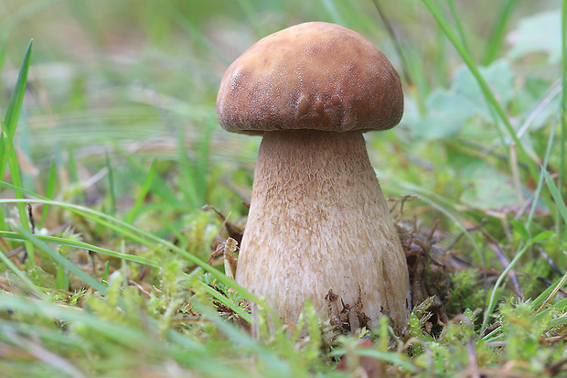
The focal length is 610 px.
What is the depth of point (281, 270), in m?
0.24
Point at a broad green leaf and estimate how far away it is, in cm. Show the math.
Pixel: (494, 81)
Endpoints: (453, 90), (513, 81)
Size in the image = sqrt((513 - 453)^2 + (90 - 81)^2) = 61 px
Actual size ≈ 3.5 cm
Depth = focal length * actual size / size in the image = 610 * 3.5 / 61 = 35.0 cm
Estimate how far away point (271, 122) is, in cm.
22.6
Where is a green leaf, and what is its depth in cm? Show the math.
Pixel: (443, 116)
Endpoints: (415, 137), (467, 100)
Size in the image = sqrt((467 - 415)^2 + (137 - 100)^2) = 64 px
Actual size ≈ 3.7 cm
Depth = focal length * actual size / size in the image = 610 * 3.7 / 64 = 35.3 cm
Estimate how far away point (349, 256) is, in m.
0.24
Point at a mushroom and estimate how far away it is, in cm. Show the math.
Pixel: (318, 176)
Endpoints: (299, 25), (335, 318)
Size in the image = sqrt((335 - 299)^2 + (318 - 25)^2) = 295 px
Actual size ≈ 11.8 cm
Depth = focal length * actual size / size in the image = 610 * 11.8 / 295 = 24.4 cm
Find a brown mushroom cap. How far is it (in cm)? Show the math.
Pixel: (310, 84)
Endpoints: (220, 88), (398, 79)
Size in the image = sqrt((398 - 220)^2 + (88 - 79)^2) = 178 px
Actual size ≈ 6.6 cm
Depth = focal length * actual size / size in the image = 610 * 6.6 / 178 = 22.6 cm
